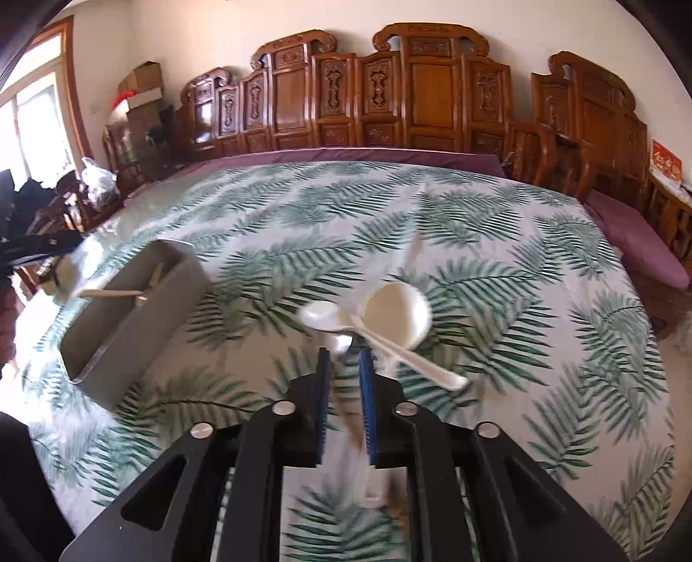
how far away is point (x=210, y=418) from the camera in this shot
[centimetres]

17.2 cm

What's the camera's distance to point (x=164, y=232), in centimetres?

43.2 cm

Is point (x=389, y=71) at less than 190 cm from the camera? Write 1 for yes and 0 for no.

1

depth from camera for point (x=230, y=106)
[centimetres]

120.5 cm

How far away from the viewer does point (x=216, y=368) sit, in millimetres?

207 mm

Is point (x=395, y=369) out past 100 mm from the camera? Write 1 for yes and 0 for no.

1

